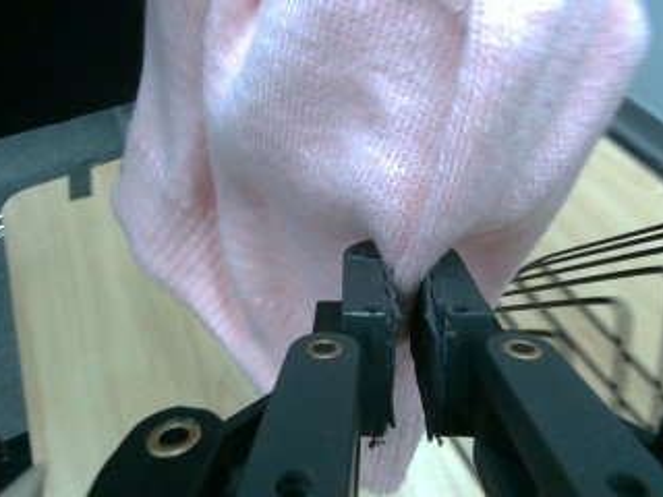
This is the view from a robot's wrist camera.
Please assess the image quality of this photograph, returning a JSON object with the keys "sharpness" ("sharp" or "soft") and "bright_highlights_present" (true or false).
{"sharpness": "soft", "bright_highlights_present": true}

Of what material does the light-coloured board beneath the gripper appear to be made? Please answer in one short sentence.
The board appears to be made of wood or a wood-effect laminate.

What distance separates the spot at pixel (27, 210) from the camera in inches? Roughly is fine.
18 inches

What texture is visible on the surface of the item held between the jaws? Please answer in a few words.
A fine knitted texture

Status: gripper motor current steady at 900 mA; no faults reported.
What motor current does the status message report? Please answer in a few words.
900 mA

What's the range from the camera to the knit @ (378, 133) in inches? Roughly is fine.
3 inches

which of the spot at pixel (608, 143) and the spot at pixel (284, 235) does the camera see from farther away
The spot at pixel (608, 143)

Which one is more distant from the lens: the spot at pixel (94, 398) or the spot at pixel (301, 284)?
The spot at pixel (94, 398)

